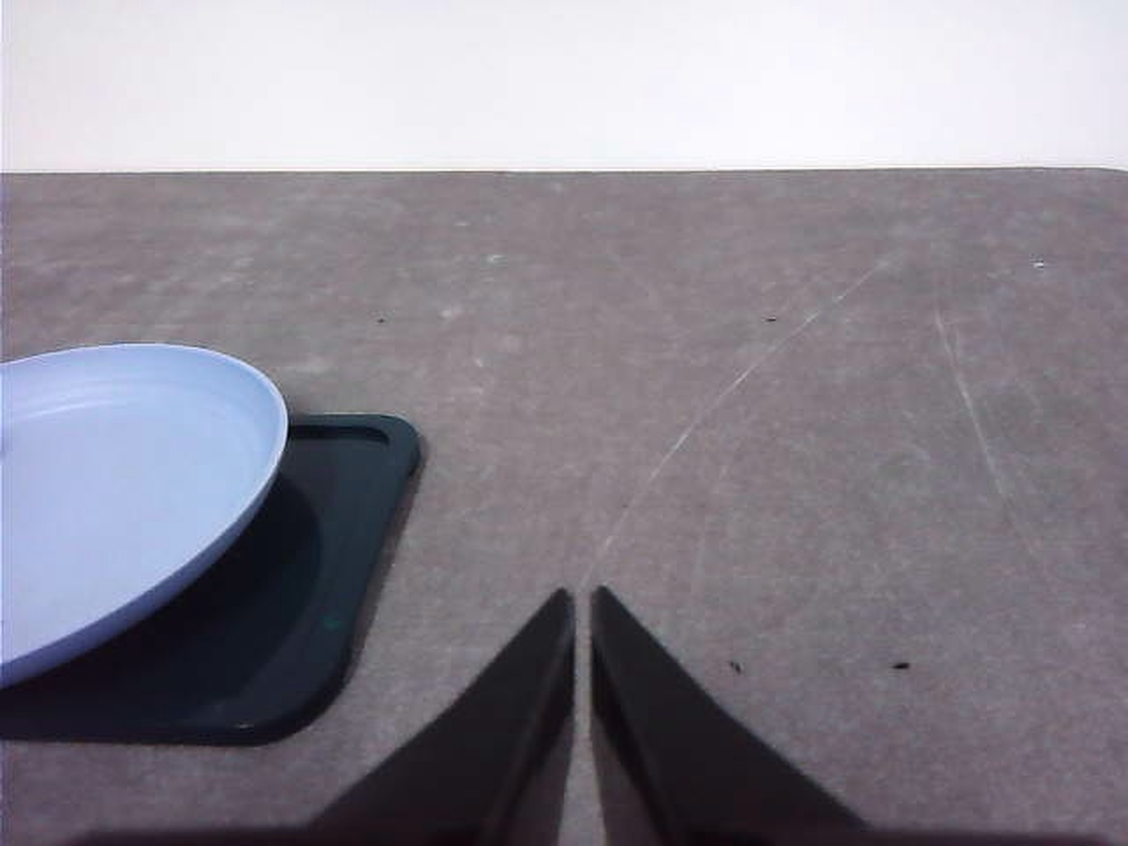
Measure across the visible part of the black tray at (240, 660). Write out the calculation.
Actual span ~ 14.5 cm
Edge pixels: (117, 741), (417, 461)
Span in pixels = sqrt((417 - 117)**2 + (741 - 461)**2) = 410 px
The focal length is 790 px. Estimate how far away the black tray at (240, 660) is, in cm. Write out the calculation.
Depth = focal length * actual span / span in pixels = 790 * 14.5 / 410 = 27.9 cm
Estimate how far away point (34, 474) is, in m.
0.331
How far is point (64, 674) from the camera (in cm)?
25.1
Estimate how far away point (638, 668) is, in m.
0.095
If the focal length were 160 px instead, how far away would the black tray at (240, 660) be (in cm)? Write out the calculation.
Depth = focal length * actual span / span in pixels = 160 * 14.5 / 410 = 5.7 cm
